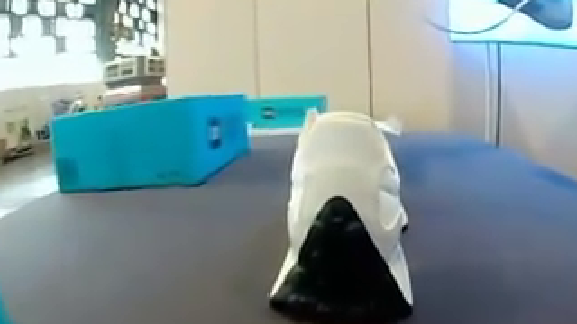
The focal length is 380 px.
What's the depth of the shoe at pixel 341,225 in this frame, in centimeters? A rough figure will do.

20 cm

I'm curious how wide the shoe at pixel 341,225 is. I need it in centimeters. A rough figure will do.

7 cm

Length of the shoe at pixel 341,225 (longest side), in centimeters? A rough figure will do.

12 cm

